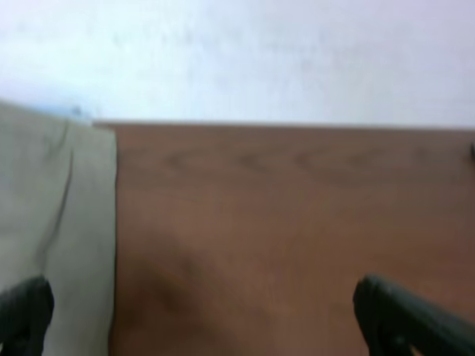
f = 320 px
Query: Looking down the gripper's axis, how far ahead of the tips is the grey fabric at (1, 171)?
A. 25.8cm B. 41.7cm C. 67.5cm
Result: A
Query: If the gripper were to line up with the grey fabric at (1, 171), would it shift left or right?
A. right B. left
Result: B
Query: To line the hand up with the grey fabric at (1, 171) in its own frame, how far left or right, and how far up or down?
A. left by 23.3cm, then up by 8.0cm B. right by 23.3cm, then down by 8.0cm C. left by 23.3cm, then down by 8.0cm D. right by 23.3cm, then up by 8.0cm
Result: C
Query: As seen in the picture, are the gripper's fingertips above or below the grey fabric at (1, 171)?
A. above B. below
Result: B
